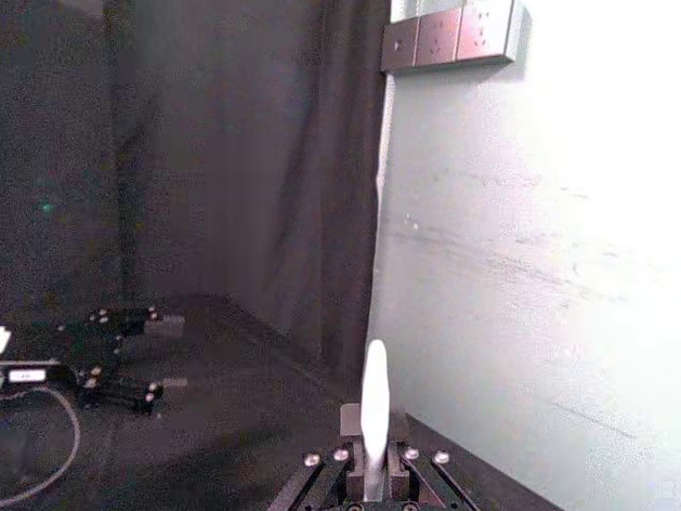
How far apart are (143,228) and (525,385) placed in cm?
72.2

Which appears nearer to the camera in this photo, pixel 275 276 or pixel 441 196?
pixel 441 196

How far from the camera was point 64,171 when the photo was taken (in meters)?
0.682

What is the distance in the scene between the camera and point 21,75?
2.042ft

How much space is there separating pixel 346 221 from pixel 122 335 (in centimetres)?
57.5

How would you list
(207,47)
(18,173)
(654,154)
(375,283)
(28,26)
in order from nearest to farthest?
(654,154) < (28,26) < (18,173) < (207,47) < (375,283)

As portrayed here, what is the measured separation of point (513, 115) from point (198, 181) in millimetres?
566

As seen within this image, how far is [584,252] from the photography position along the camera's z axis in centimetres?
62.9

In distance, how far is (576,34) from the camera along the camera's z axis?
0.617m

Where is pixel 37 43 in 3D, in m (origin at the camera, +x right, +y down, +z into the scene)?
(-0.443, -0.310, 0.622)

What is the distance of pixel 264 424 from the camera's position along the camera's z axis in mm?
463

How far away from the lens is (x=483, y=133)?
73.5 cm

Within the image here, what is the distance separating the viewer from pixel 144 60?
69.8 cm

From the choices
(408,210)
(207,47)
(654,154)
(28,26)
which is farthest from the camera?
(408,210)

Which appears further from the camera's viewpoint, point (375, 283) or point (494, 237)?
point (375, 283)

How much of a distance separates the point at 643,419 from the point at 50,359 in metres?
0.710

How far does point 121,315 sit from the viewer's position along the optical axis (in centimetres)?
38.4

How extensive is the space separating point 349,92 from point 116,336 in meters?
0.662

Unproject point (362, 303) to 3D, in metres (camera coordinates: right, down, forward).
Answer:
(0.047, 0.104, 0.921)

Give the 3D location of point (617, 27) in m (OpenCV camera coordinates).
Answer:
(0.380, -0.313, 0.580)

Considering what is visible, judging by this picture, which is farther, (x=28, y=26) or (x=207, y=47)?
(x=207, y=47)

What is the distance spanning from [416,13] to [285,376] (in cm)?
70.3

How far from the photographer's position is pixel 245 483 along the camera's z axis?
375 millimetres
